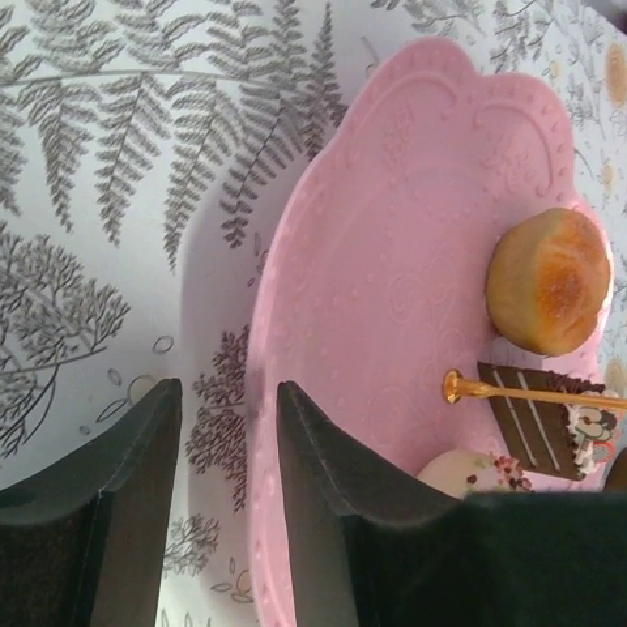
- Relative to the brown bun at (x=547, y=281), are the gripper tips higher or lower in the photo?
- The gripper tips are lower in the photo.
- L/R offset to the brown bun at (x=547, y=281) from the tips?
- Something like 13 cm right.
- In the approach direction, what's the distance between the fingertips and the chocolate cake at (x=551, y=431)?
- The chocolate cake at (x=551, y=431) is 3 cm ahead.
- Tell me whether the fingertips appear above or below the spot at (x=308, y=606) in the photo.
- The fingertips appear above the spot at (x=308, y=606) in the photo.
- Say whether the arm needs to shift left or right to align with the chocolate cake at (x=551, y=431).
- Right for the chocolate cake at (x=551, y=431).
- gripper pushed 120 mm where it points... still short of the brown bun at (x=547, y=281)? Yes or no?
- no
